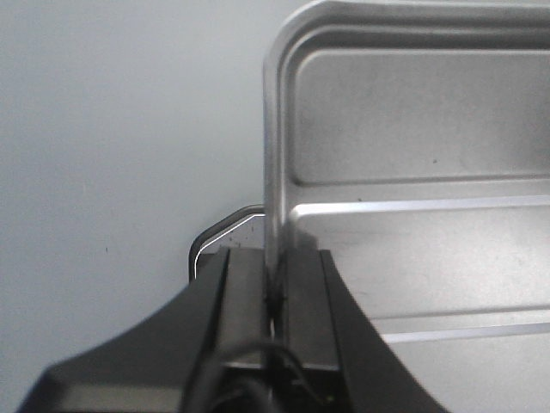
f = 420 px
Question: Which is the more distant of the point at (88, 114) and the point at (520, 308)? Answer in a sentence.
Answer: It would be the point at (88, 114).

Question: distance camera the point at (135, 195)
(in cm) Tell me briefly.
Answer: Close to 89.2 centimeters.

Question: Depth estimate for the point at (22, 33), please. (in cm) Answer in a sentence.
Answer: I'd say 95.3 centimeters.

Question: What's the depth of the point at (373, 318) in this frame (cm)? Tell me briefly.
Answer: Approximately 15.4 centimeters.

Question: What's the straight distance from the point at (22, 33) over to the point at (528, 344) (cm)? Tell me briefly.
Answer: Around 109.0 centimeters.

